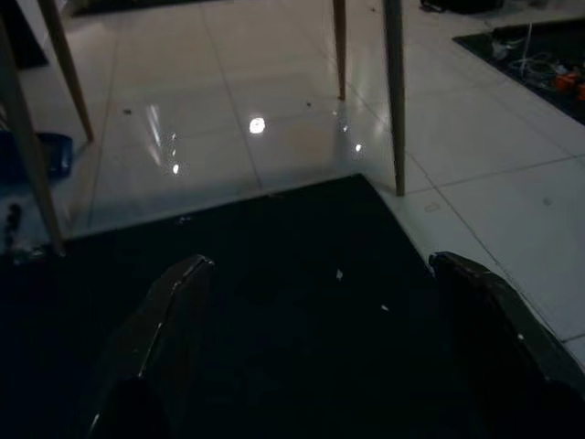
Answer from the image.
the depth at the spot at pixel column 468, row 222?
a) 164.6 centimetres b) 109.1 centimetres c) 47.9 centimetres d) 72.3 centimetres
b

Quick check: how far is the spot at pixel column 505, row 257 from the spot at pixel column 94, row 125?
a) 272.6 centimetres b) 154.6 centimetres
b

Determine whether the spot at pixel column 94, row 125 or the spot at pixel column 505, row 257 is closer to the camera.
a) the spot at pixel column 94, row 125 b) the spot at pixel column 505, row 257
b

Estimate the distance from the camera to the spot at pixel column 511, row 247.
a) 174.8 centimetres b) 102.3 centimetres
b

Compute the depth of the spot at pixel column 396, row 208 in camera coordinates.
a) 21.9 centimetres b) 113.8 centimetres c) 37.9 centimetres d) 65.7 centimetres
b

